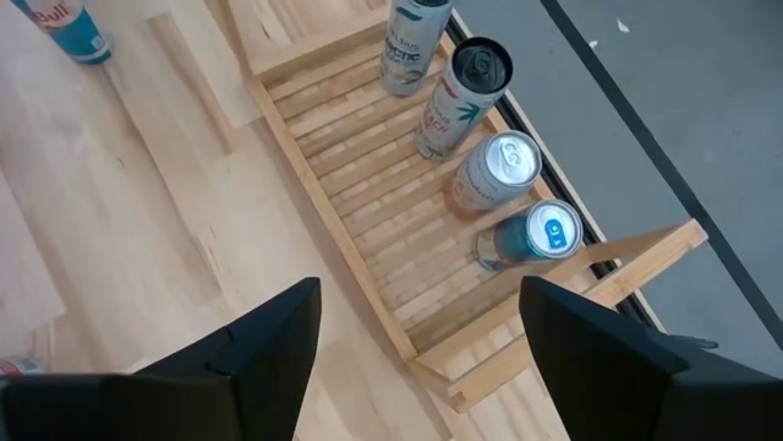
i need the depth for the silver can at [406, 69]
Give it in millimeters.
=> About 439 millimeters
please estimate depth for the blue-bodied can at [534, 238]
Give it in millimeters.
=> About 339 millimeters
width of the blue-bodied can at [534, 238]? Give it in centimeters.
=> About 4.4 centimeters
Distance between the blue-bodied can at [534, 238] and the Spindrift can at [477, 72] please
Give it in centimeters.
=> About 15.0 centimeters
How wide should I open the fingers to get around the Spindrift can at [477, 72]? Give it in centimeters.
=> About 5.1 centimeters
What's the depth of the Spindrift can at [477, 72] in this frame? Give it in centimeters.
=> About 34.2 centimeters
